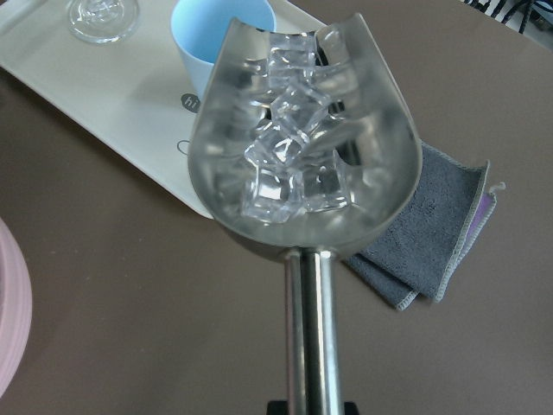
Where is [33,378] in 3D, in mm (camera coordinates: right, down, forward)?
(-173, 122, 281)

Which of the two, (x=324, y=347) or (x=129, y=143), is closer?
(x=324, y=347)

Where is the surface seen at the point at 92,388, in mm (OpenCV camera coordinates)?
(-131, 129, 282)

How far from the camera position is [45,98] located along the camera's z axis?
0.349m

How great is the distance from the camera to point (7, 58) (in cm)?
36.6

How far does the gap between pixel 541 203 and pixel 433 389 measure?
0.190 m

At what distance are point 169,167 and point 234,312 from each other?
0.134 meters

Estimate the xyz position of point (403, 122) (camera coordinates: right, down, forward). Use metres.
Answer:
(0.051, -0.034, 0.164)

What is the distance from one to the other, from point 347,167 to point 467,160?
0.270m

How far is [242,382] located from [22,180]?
0.792 feet

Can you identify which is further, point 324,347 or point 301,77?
point 301,77

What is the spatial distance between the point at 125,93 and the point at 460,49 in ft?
1.086

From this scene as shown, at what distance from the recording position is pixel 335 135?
0.146 meters

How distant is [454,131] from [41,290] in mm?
375

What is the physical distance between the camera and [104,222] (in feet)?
1.058

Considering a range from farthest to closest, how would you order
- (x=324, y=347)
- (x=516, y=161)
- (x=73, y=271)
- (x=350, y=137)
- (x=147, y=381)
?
(x=516, y=161) > (x=73, y=271) > (x=147, y=381) > (x=350, y=137) > (x=324, y=347)

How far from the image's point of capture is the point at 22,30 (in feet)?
1.240

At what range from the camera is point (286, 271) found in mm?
113

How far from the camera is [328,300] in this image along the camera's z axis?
10.5cm

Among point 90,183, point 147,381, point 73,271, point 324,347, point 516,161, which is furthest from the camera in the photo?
point 516,161

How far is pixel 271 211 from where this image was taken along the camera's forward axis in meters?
0.126

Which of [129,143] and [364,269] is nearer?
[364,269]

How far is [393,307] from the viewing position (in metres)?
0.315
